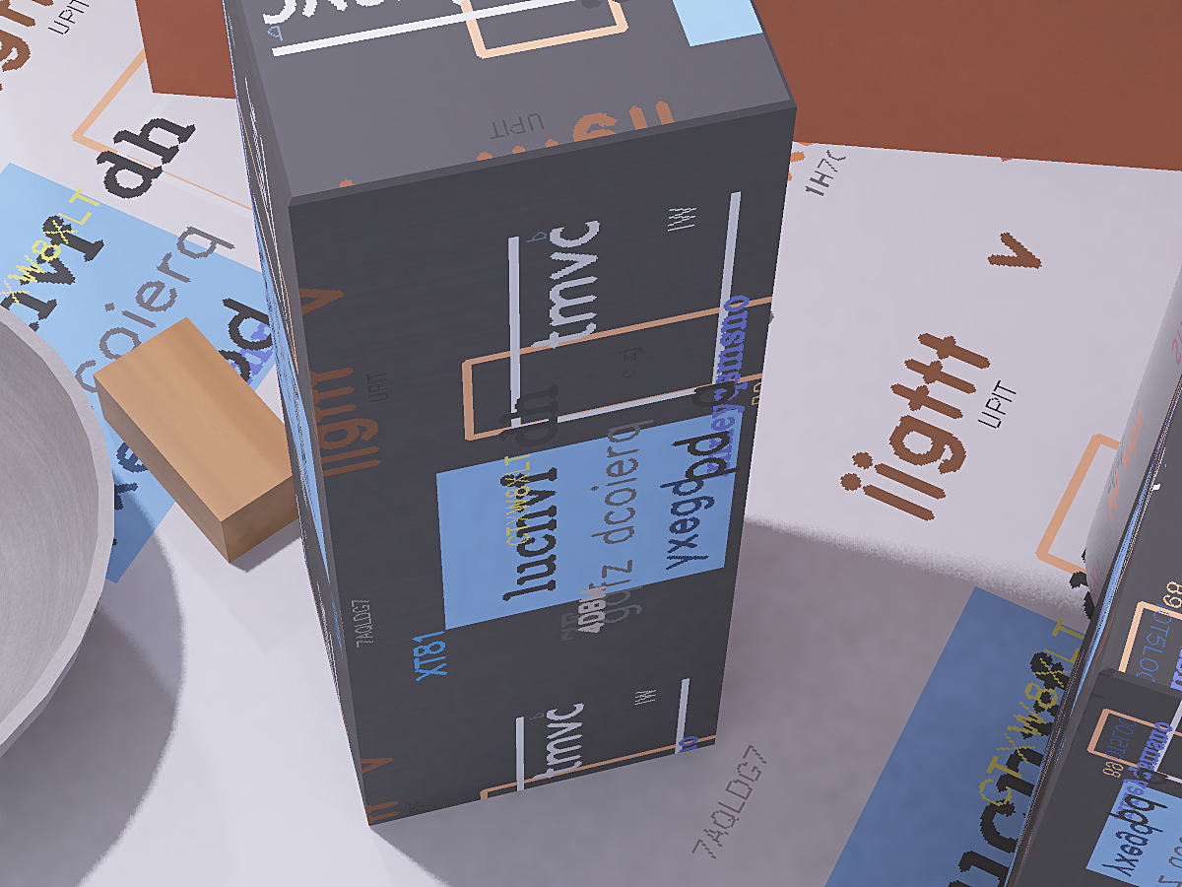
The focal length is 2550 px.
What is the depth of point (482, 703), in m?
0.46
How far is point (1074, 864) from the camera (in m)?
0.41
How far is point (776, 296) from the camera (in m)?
0.56
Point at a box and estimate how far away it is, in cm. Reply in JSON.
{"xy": [516, 364], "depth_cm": 37.5}
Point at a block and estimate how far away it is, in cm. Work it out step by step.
Pixel: (202, 437)
Edge pixels: (132, 350), (284, 526)
Span in pixels = √((284 - 132)² + (526 - 350)²) = 233 px
Actual span ≈ 4.9 cm
Distance = focal length × actual span / span in pixels = 2550 × 4.9 / 233 = 53.6 cm
